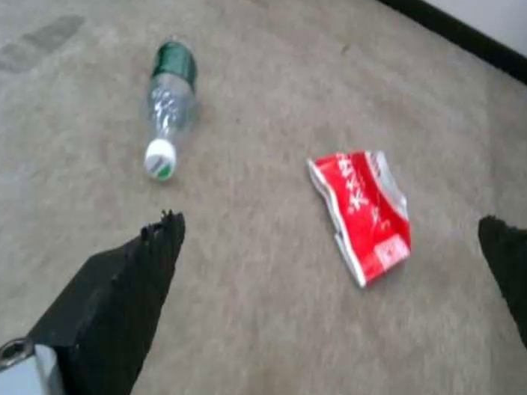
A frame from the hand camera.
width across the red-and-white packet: 8cm
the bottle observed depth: 42cm
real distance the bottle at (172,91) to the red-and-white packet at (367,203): 25cm
